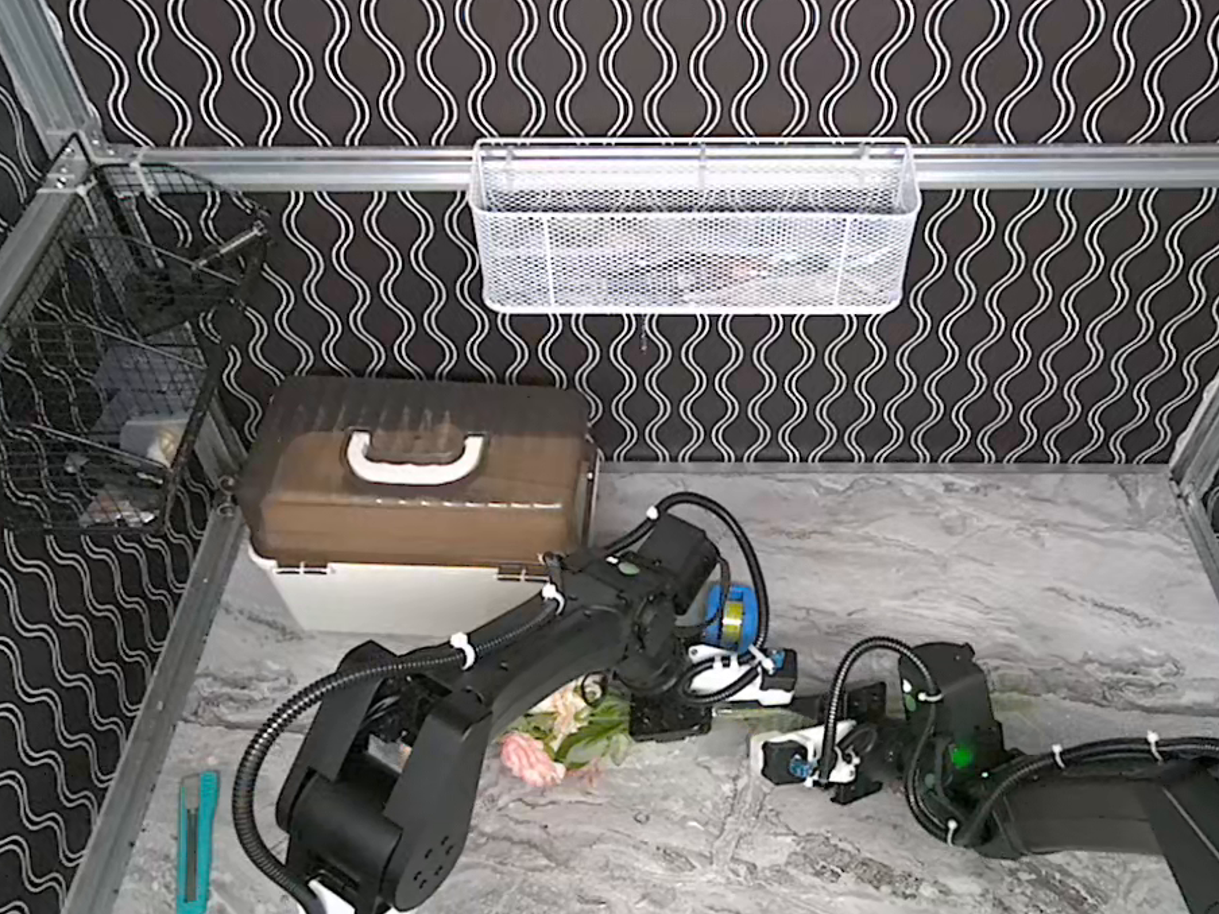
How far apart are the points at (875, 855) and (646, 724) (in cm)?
25.1
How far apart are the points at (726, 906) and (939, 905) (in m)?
0.189
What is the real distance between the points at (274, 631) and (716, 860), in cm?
52.9
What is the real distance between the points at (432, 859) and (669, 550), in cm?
32.9
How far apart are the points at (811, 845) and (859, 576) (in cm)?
32.6
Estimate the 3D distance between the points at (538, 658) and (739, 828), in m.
0.392
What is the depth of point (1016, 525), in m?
1.176
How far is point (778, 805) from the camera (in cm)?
95.3
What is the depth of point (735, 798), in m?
0.956
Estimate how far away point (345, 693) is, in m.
0.555
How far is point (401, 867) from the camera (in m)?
0.534
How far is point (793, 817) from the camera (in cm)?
94.6
